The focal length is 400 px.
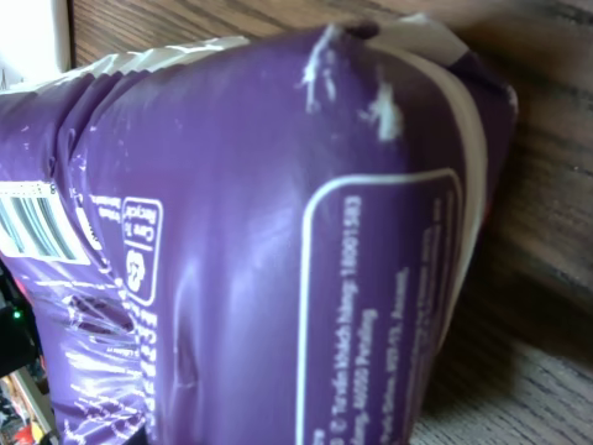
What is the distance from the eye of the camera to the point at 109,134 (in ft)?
0.213

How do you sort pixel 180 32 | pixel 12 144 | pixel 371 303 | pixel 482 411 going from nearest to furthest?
1. pixel 371 303
2. pixel 12 144
3. pixel 482 411
4. pixel 180 32

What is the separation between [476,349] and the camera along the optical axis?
94 mm

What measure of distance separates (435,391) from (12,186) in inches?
4.38

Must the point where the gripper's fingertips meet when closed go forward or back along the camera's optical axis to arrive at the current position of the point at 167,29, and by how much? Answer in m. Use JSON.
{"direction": "forward", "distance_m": 0.033}

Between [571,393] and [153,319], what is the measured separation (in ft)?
0.271

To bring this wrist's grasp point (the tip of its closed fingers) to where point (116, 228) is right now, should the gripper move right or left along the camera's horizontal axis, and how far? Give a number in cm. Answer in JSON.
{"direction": "left", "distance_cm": 2.3}

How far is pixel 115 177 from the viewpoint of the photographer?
0.063 meters

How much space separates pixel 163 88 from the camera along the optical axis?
0.199ft

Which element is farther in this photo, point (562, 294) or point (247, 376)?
point (562, 294)

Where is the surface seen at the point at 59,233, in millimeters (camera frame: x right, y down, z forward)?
(-48, 2, 77)

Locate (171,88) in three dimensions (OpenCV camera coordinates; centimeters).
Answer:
(-1.9, -2.0, 5.9)

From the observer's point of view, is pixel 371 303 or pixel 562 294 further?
pixel 562 294

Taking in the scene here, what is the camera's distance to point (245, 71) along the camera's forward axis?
52 millimetres

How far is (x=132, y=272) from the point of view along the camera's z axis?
0.064 metres

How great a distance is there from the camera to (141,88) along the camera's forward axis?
64mm

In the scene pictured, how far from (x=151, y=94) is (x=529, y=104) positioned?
0.063 metres

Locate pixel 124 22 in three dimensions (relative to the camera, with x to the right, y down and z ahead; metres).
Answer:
(-0.064, -0.074, 0.143)

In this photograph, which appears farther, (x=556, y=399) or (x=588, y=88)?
(x=556, y=399)

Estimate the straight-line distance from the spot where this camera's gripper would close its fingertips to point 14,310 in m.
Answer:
0.376

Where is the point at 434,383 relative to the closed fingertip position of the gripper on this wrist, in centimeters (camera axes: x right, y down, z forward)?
(4.2, 0.7, 1.1)

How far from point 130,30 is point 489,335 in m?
0.149

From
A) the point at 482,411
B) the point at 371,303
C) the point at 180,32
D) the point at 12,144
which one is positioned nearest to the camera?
the point at 371,303

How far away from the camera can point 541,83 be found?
69 millimetres

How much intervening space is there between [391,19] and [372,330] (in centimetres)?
6.3

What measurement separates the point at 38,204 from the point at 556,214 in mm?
98

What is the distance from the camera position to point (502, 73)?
72 millimetres
